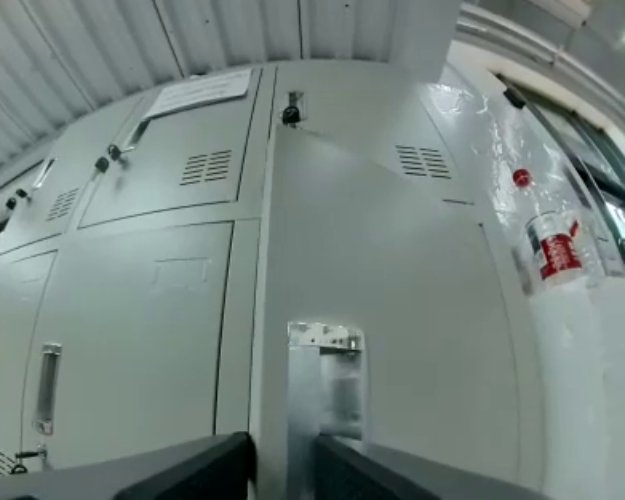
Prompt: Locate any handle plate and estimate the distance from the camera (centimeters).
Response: <325, 379>, 9.6 cm

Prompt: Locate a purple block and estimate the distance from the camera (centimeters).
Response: There isn't a purple block in this view.

